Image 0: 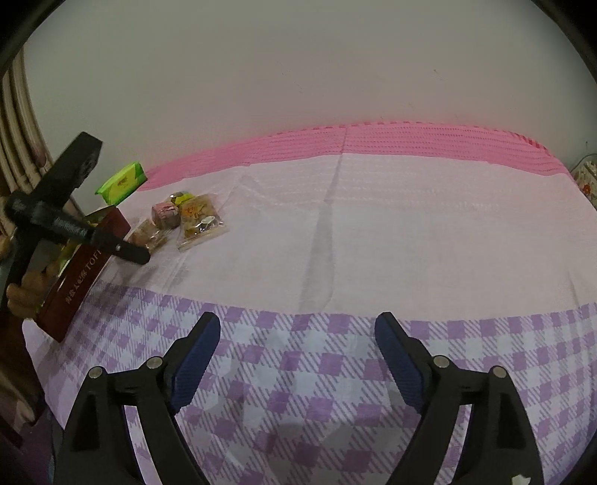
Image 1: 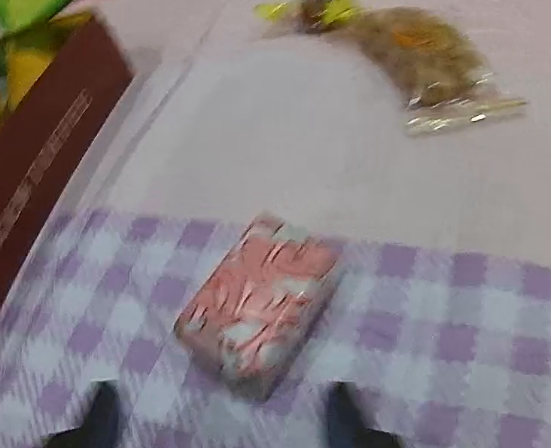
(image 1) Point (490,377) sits 5.0 inches from the camera.
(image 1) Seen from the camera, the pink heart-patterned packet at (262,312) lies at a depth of 5.1 inches.
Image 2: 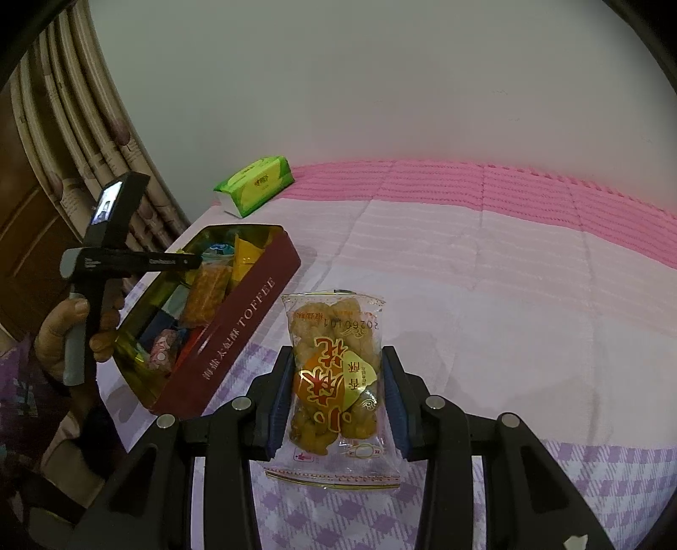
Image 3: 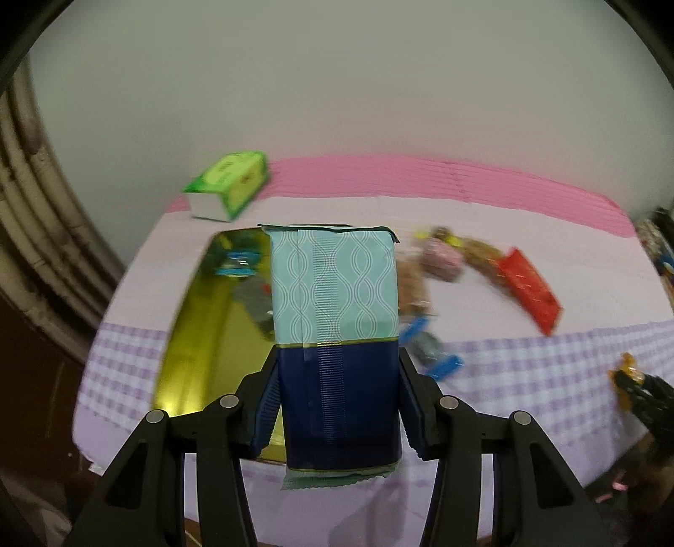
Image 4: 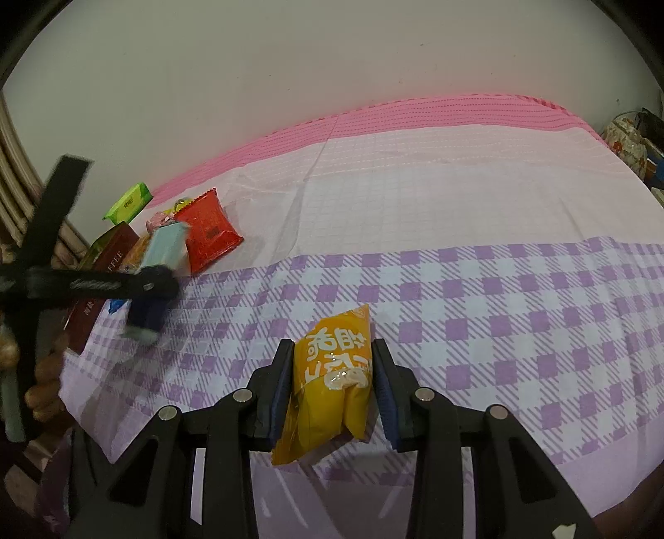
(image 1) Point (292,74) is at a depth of 9.3 inches.
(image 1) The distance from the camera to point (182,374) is 5.8 inches.
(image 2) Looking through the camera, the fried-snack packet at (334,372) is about 4.1 inches away.
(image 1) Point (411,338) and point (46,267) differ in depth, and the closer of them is point (411,338).
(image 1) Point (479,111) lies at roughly 7.5 inches from the camera.
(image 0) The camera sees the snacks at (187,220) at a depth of 9.3 inches.
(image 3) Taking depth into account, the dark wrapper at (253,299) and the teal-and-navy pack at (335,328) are 7.2 inches apart.
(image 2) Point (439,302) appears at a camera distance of 8.6 inches.
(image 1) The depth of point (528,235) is 6.0 inches.
